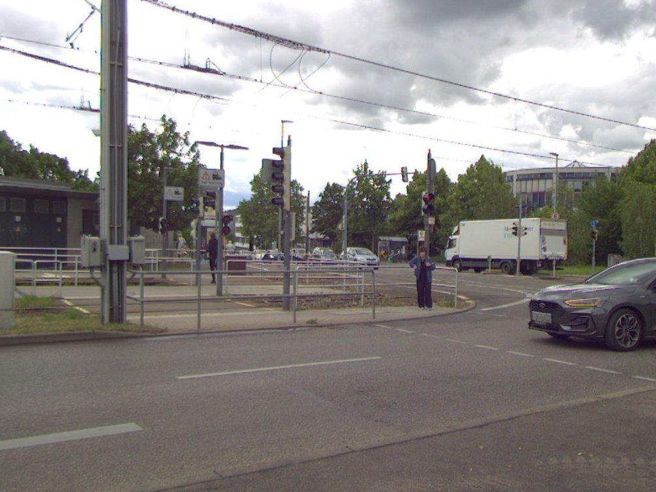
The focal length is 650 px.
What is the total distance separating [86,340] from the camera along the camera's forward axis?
9.62 metres

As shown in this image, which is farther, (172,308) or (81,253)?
(172,308)

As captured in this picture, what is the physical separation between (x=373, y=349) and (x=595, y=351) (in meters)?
3.30

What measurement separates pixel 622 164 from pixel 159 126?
52170 millimetres

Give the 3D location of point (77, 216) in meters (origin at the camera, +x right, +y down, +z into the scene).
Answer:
(-12.72, -1.45, 32.69)

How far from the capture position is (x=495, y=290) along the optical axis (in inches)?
871

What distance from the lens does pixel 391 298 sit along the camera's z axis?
1724cm

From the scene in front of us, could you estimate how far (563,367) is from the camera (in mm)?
8247

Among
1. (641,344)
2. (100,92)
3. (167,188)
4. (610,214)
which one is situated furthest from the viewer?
(610,214)

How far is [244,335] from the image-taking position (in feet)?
33.3

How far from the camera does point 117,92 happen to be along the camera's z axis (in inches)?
439

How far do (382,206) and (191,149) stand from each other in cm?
4536

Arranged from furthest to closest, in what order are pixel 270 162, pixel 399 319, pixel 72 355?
pixel 270 162
pixel 399 319
pixel 72 355

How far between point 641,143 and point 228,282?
5985 centimetres

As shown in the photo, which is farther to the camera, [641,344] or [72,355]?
[641,344]

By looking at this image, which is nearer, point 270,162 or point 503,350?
point 503,350

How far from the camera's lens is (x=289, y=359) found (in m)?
8.27

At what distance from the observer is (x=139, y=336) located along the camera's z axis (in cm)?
1015

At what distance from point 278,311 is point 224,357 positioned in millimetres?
5250

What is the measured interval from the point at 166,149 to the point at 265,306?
18.9m

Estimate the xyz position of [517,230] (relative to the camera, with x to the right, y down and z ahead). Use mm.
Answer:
(12295, -923, 42377)

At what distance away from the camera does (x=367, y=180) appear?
253ft

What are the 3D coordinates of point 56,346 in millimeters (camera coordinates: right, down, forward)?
(-3786, 1351, 8970)
